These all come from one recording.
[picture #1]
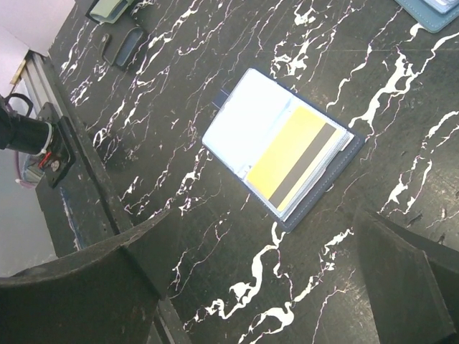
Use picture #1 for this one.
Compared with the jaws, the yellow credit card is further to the right in the image.
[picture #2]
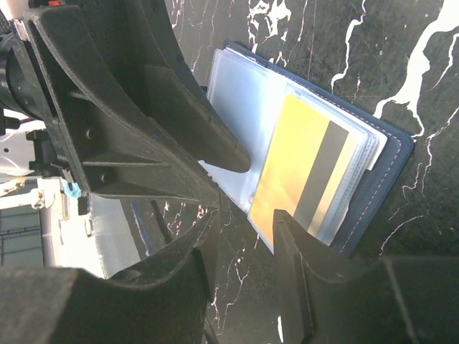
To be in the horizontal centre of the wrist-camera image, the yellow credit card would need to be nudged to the left.
